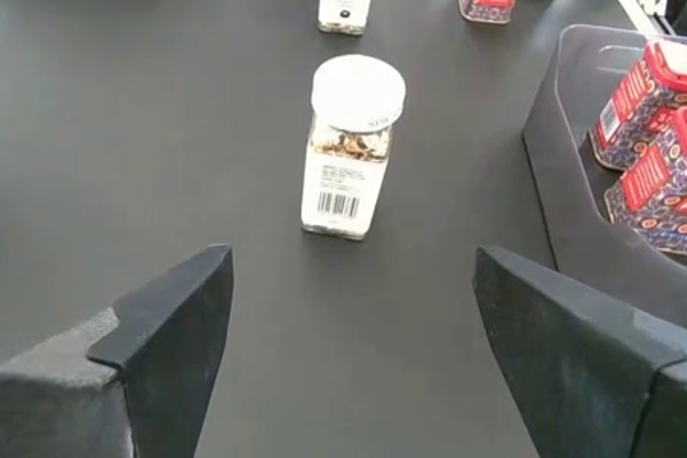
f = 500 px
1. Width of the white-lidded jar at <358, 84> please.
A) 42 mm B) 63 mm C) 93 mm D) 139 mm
A
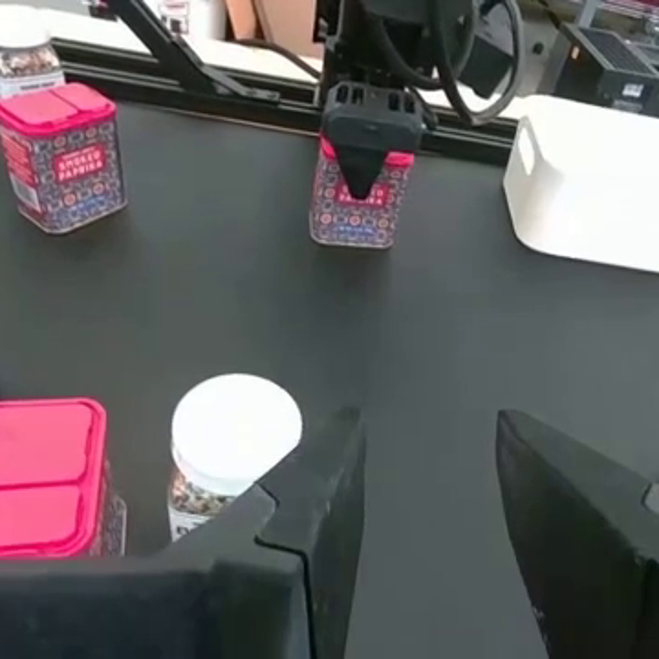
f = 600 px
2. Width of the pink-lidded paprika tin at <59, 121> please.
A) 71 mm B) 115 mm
A
